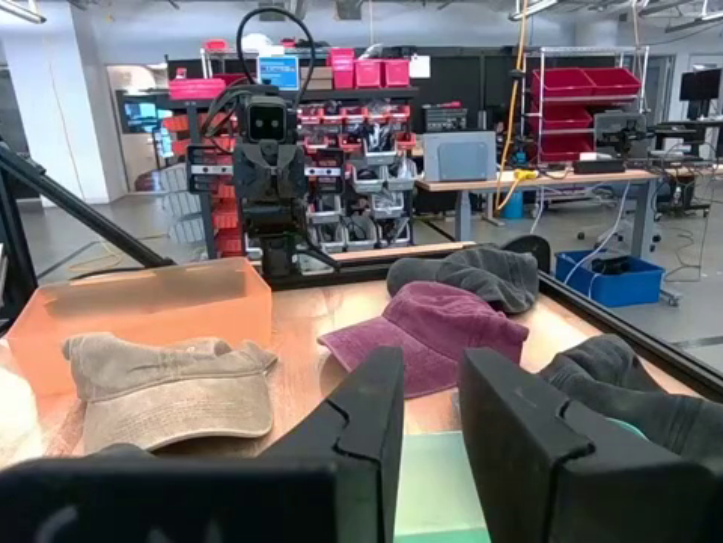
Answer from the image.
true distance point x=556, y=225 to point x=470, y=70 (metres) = 1.46
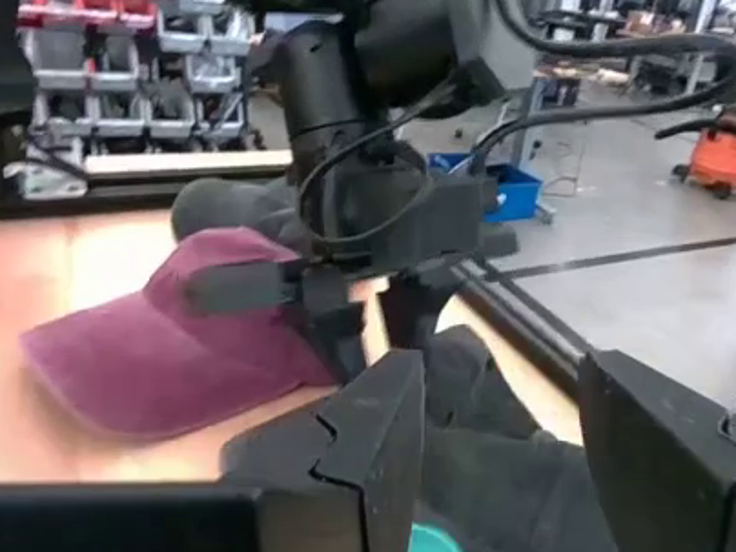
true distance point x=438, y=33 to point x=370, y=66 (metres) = 0.04
